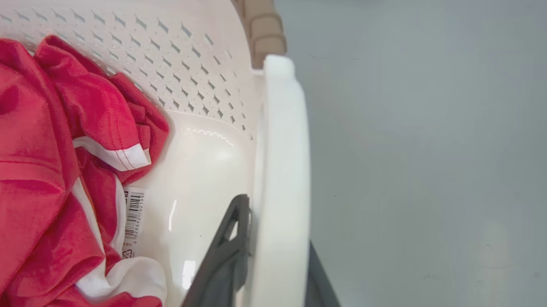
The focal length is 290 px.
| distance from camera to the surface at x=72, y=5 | 123 mm |
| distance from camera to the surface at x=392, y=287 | 192 mm |
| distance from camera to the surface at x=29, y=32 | 147 mm |
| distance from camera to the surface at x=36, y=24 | 140 mm |
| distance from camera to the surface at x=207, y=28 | 117 mm |
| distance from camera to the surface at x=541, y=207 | 189 mm |
